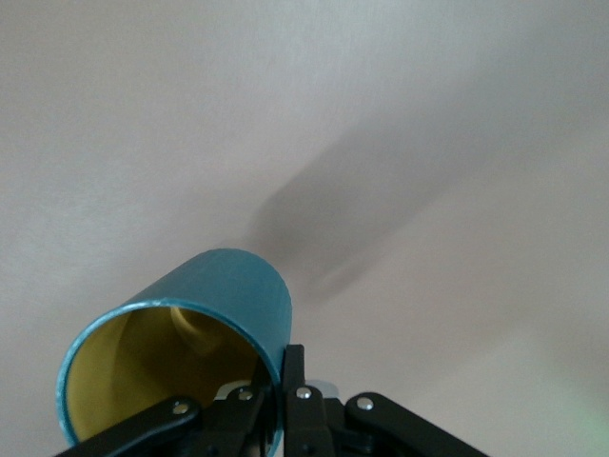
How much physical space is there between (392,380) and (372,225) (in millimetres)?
146

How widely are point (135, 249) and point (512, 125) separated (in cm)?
29.6

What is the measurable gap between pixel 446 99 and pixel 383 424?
0.233 m

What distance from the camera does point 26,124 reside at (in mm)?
247

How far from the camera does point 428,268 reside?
29.8 cm

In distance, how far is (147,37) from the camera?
9.37 inches

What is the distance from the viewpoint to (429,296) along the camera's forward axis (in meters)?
0.305

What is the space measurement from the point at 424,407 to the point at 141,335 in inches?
10.60

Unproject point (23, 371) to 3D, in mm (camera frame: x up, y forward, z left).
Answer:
(-116, 298, 232)

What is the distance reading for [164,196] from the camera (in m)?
0.267

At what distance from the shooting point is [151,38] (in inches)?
9.38

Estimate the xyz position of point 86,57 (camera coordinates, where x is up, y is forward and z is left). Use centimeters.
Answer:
(11.3, 23.9, 14.5)

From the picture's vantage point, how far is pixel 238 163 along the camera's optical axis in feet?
0.867

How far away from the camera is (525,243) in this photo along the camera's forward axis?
298 millimetres

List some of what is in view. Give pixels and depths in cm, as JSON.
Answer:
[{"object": "cup", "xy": [238, 286], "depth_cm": 15.3}]

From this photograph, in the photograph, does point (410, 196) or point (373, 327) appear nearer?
point (410, 196)

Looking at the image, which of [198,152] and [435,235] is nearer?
[198,152]

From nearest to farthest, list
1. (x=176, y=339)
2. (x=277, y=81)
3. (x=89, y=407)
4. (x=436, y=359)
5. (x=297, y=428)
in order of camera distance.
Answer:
(x=297, y=428) < (x=89, y=407) < (x=176, y=339) < (x=277, y=81) < (x=436, y=359)
